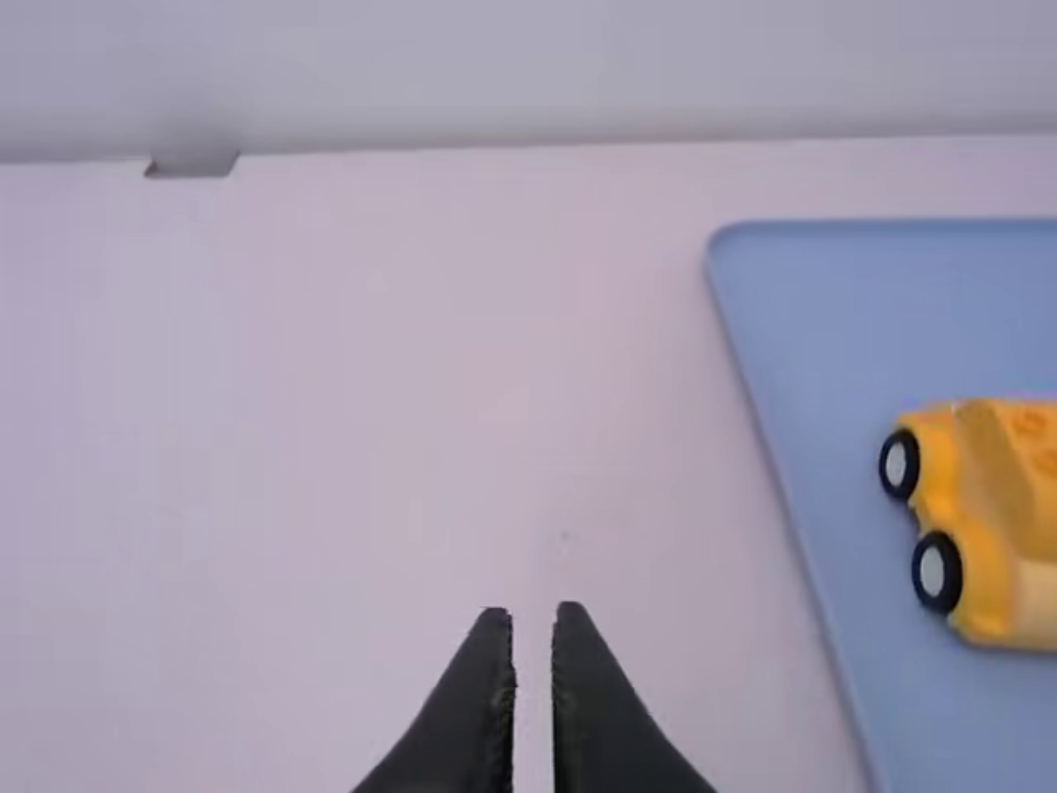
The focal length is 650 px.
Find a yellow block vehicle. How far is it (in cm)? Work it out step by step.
Position in the image: (970, 463)
Edges: (967, 402), (967, 640)
Span in the image = 640 - 402 = 238 px
Actual span ≈ 8.6 cm
Depth = focal length * actual span / span in the image = 650 * 8.6 / 238 = 23.5 cm
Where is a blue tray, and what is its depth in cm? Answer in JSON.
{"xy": [861, 322], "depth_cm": 34.8}
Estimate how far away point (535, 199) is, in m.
0.449
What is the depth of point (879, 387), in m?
0.314
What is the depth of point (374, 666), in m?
0.228
